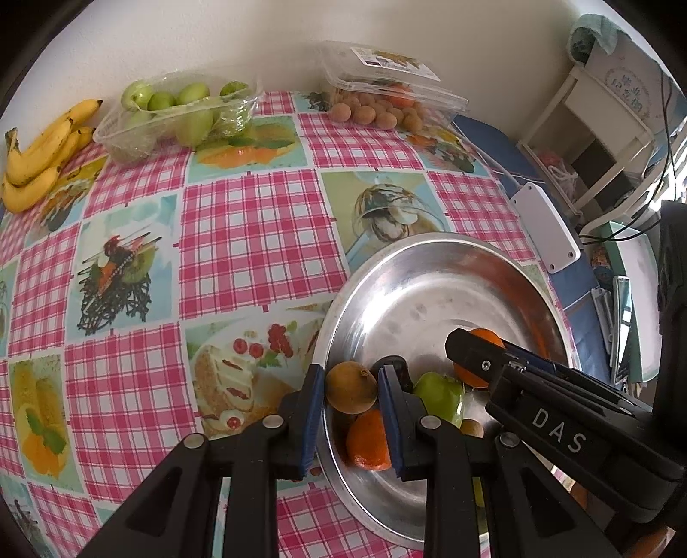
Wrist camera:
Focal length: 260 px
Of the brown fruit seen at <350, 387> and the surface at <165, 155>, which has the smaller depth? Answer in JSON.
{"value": "brown fruit seen at <350, 387>"}
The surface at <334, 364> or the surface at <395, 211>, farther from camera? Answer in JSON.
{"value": "surface at <395, 211>"}
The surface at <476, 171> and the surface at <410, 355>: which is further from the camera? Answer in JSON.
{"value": "surface at <476, 171>"}
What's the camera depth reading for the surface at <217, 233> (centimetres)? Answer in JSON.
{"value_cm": 17.9}
